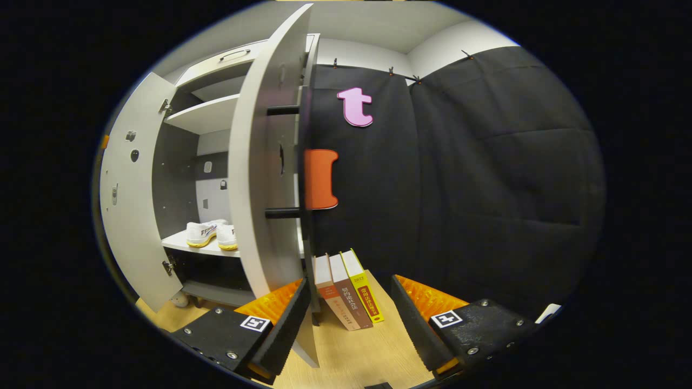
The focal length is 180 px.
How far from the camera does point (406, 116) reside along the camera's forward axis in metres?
0.855

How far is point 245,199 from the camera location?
0.368 feet

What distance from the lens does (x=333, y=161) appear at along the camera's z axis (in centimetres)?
75.1

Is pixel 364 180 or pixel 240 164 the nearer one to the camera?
pixel 240 164

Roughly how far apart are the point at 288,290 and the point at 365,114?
3.018ft

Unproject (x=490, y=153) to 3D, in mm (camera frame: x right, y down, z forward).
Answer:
(637, -230, 547)

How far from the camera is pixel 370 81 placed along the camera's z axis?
0.811m

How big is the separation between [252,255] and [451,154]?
91.5 centimetres

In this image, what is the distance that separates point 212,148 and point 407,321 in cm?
87.9

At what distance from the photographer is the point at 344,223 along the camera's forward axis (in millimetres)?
790

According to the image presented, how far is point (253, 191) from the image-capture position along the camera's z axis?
12.3 cm

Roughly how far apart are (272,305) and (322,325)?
493mm

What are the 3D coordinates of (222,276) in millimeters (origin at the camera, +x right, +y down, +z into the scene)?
(-511, 363, 502)

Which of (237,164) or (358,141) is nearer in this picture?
(237,164)

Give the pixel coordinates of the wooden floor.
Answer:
[368,351]

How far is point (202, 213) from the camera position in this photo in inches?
22.59

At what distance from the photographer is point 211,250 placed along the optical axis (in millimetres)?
369
